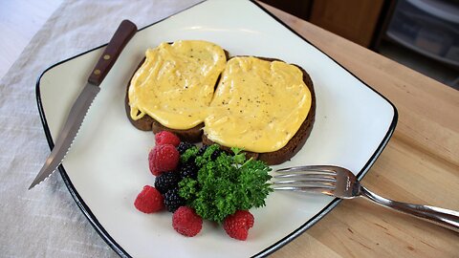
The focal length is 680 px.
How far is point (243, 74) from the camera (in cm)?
70.9
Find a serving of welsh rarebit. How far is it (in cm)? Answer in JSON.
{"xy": [224, 99], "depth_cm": 68.7}
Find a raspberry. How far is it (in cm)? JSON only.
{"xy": [163, 159], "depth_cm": 60.8}
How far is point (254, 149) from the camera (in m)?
0.646
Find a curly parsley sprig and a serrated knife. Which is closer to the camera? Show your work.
Curly parsley sprig: at (225, 183), depth ≈ 58.2 cm
Serrated knife: at (86, 98), depth ≈ 69.0 cm
Depths: 58.2 < 69.0
Closer to the camera: curly parsley sprig
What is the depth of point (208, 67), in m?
0.718
